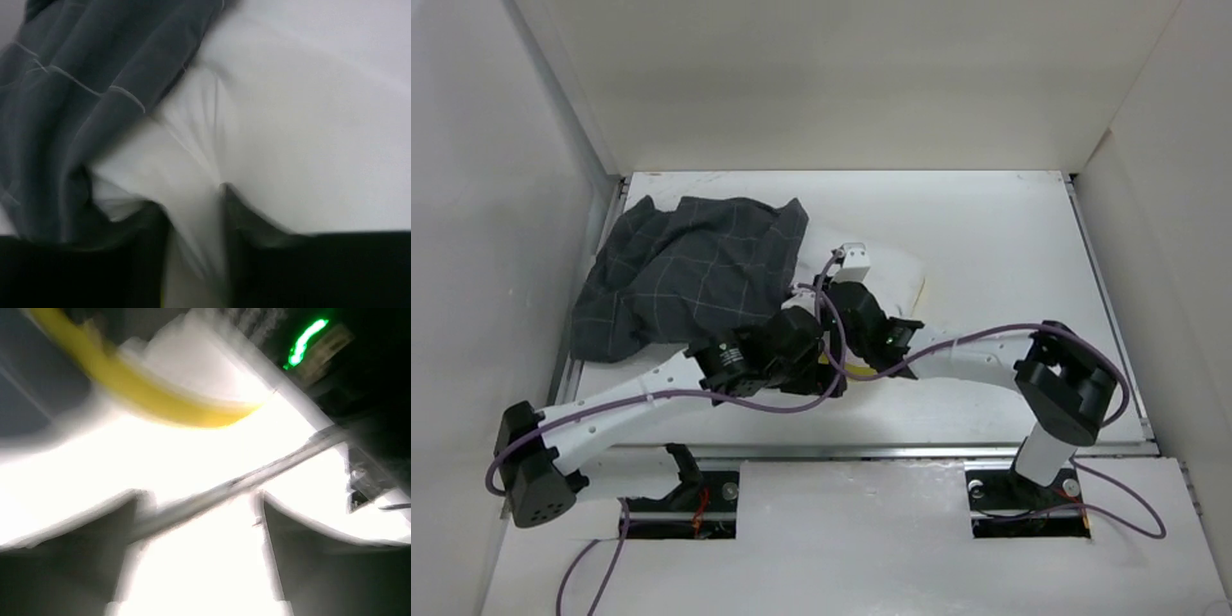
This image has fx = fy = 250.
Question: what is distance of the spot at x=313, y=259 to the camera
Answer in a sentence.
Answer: Its depth is about 1.3 in.

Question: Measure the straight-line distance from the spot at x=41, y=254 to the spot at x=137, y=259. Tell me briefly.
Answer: Just about 1.6 in.

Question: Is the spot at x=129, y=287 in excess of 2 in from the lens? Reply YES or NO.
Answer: YES

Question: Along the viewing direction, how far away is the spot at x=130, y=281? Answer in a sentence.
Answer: The depth is 2.8 in.

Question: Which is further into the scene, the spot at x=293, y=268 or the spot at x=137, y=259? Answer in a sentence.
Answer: The spot at x=137, y=259 is deeper.

